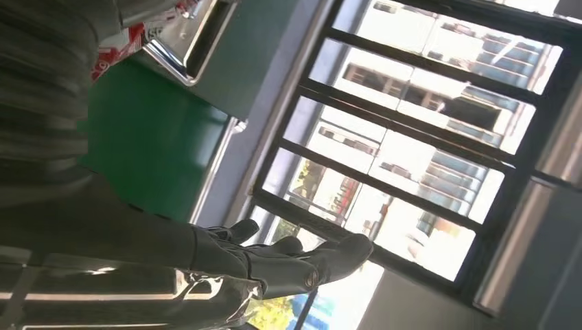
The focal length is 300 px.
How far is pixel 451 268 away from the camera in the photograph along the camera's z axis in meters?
1.279

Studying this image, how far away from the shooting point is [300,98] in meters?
1.545

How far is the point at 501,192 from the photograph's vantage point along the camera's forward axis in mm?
1270

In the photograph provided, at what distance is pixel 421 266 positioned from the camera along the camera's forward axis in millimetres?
1312

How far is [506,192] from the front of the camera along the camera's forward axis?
4.150ft

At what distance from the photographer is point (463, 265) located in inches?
50.17

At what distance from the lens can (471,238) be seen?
127.7cm

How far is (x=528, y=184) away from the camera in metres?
1.242

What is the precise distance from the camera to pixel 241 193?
148.1cm
